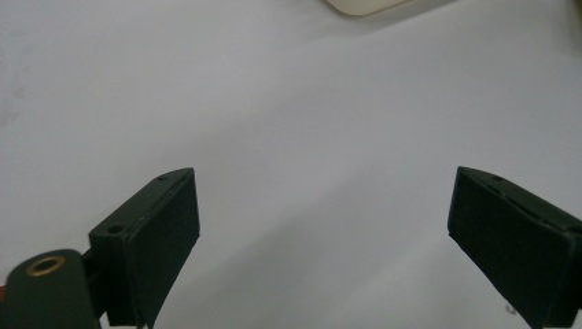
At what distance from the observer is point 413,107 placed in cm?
19.6

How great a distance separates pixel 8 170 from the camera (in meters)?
0.163

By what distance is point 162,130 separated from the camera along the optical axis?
18.0 centimetres

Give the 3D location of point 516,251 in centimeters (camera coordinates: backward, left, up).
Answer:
(-7.2, -5.5, -2.1)

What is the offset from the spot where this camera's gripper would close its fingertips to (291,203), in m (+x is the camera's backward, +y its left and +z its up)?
(-0.043, 0.009, -0.013)

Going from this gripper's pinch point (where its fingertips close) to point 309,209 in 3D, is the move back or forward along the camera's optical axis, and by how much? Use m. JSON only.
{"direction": "forward", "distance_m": 0.042}

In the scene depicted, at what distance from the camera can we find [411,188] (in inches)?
6.43

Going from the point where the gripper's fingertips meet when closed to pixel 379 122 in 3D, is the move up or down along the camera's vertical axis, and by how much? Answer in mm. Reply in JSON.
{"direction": "up", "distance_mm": 34}

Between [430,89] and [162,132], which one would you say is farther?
[430,89]

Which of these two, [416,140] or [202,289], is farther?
[416,140]

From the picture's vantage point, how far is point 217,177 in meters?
0.164

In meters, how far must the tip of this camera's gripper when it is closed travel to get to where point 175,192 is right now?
0.052

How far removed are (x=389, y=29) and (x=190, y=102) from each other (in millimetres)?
170

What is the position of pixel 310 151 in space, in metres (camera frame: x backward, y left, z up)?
(-0.175, -0.011, 0.008)

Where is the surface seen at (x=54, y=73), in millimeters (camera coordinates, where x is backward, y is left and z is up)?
(-205, 165, 64)

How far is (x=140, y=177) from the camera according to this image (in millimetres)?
163

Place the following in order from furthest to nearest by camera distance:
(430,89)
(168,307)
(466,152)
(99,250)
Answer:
1. (430,89)
2. (466,152)
3. (168,307)
4. (99,250)

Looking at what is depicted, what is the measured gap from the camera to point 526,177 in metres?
0.169

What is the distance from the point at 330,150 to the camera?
0.176 m

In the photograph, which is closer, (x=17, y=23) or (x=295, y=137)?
(x=295, y=137)

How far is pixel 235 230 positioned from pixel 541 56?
26.4cm

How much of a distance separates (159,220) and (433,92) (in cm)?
19.6

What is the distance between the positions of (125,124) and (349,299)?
0.531 feet

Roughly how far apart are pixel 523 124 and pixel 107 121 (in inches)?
10.40

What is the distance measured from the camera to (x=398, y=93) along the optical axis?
0.203 meters

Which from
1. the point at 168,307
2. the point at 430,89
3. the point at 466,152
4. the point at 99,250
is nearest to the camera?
the point at 99,250
